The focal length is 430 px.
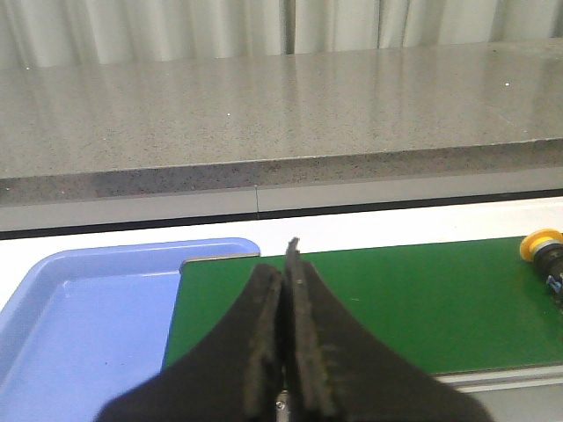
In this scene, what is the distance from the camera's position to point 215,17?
1.098 meters

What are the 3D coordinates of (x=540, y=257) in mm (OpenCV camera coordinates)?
(229, 58, 386)

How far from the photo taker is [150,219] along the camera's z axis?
618 millimetres

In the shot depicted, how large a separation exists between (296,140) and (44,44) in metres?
0.796

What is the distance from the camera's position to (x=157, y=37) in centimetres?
110.9

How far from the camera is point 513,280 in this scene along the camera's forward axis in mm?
387

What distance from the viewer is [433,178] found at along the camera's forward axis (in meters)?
0.605

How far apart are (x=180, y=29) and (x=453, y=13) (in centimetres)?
72.5

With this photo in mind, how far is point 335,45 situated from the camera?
1163mm

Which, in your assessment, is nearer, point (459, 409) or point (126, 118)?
point (459, 409)

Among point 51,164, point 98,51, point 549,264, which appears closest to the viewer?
point 549,264

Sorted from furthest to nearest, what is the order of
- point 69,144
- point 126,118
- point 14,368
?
point 126,118
point 69,144
point 14,368

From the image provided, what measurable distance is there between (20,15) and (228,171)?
2.656ft

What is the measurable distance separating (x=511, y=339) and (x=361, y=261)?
140 mm

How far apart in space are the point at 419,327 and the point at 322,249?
8.60 inches

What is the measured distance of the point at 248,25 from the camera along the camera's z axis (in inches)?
44.60

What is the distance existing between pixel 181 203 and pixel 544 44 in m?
1.025

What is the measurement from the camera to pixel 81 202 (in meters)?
0.595

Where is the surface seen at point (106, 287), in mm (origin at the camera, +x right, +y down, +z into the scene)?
(-205, 112, 504)

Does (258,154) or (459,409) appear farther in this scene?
(258,154)

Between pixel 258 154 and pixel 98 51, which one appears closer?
pixel 258 154

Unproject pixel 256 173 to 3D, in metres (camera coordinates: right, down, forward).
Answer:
(-0.035, -0.024, 0.584)

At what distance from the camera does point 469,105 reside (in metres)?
0.726
